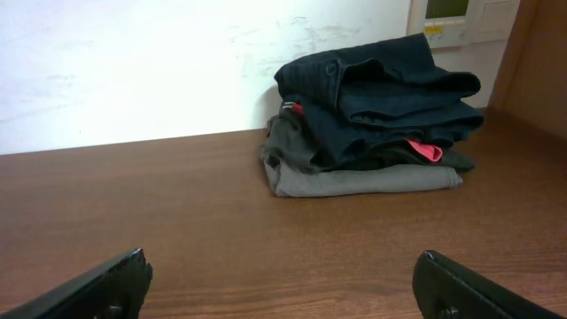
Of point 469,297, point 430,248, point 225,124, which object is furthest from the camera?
point 225,124

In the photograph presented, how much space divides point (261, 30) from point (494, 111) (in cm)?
55.7

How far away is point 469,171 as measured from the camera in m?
0.444

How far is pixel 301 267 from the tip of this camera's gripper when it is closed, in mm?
227

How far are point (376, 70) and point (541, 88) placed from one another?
43.7cm

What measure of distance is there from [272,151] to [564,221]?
375 mm

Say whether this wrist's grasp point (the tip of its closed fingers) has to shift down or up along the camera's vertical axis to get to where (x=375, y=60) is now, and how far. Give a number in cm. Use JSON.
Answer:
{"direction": "up", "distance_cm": 15.9}

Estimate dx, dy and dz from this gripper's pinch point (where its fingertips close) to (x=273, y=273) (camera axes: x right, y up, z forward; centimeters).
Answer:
(-0.8, -8.6, 20.6)

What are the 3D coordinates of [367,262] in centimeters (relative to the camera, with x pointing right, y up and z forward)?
(9.2, -11.1, 30.5)

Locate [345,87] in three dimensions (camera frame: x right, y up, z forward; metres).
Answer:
(0.083, 0.091, 0.369)

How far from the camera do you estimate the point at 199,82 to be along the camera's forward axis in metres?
0.576

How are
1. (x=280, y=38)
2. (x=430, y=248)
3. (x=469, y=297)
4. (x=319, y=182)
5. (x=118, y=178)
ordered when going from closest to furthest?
1. (x=469, y=297)
2. (x=430, y=248)
3. (x=319, y=182)
4. (x=118, y=178)
5. (x=280, y=38)

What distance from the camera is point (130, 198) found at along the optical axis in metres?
0.436

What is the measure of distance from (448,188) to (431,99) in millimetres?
133

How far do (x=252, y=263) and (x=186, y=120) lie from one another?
395 mm

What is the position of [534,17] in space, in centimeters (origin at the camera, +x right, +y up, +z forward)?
(50.5, 28.1, 56.8)

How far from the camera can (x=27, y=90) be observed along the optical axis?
550 mm

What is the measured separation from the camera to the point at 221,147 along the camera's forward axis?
1.862ft

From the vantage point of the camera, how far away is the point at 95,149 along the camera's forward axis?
1.948 feet

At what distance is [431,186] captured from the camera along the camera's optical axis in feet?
1.317

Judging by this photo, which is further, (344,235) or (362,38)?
(362,38)

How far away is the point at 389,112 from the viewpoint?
35.5cm

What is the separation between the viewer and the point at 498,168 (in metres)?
0.448

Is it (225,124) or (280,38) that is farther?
(225,124)

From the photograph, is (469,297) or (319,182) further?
(319,182)

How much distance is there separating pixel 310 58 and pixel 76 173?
457mm

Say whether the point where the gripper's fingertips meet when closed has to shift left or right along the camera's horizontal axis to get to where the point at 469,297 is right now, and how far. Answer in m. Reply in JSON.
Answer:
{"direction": "right", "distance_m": 0.046}
